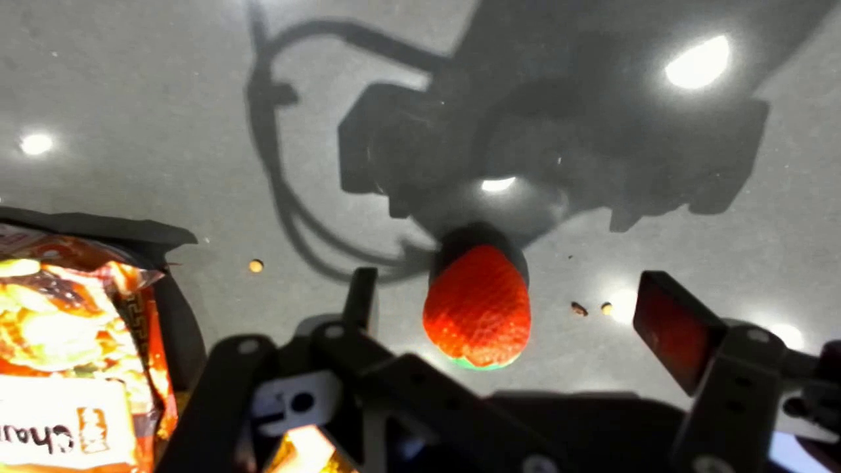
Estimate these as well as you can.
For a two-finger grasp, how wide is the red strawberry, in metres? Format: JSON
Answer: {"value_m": 0.045}
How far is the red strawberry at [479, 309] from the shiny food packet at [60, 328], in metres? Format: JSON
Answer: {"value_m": 0.180}
